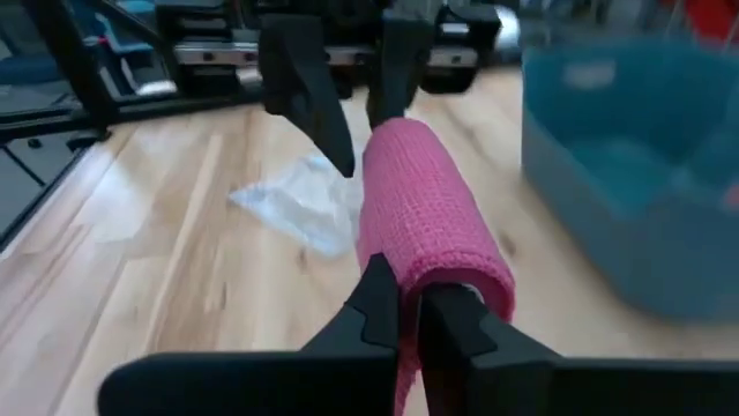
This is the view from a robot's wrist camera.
**Question:** For alignment with the pink bandage roll near column 422, row 224, how should the TCP move sideways and vertically in the tool frame in centimeters? Answer in a sentence.
**Answer:** The in-plane displacement between the gripper axis and the pink bandage roll near column 422, row 224 amounts to 0.3cm to the right and 1.7cm up.

**Question:** Need depth of the pink bandage roll near column 422, row 224 from the camera. Measure in centimeters. Answer in a sentence.
**Answer:** Along the camera's viewing axis, the pink bandage roll near column 422, row 224 is 10.0cm out.

